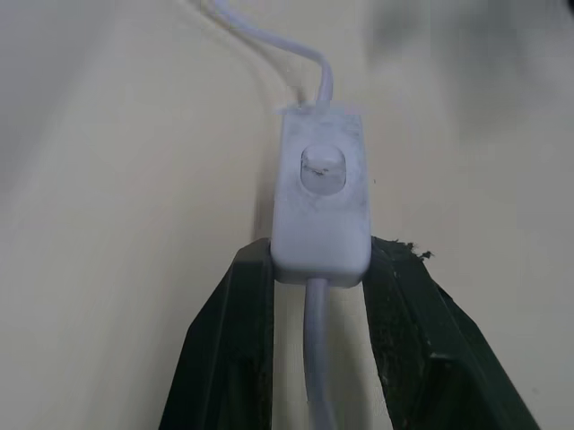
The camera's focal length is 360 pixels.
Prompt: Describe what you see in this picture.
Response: Two dark gripper fingers reach in from the bottom of the view, on either side of a small white box with a rounded knob or button on its face. A pale cord comes out of each end of the box. The background is a plain, light surface with blurry darker patches near the top.

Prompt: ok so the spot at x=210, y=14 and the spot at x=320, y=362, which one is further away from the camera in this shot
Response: spot at x=210, y=14

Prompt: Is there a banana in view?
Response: No, there isn't.

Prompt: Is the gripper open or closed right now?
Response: The gripper is partly open, with its two fingers apart on either side of a small white box.

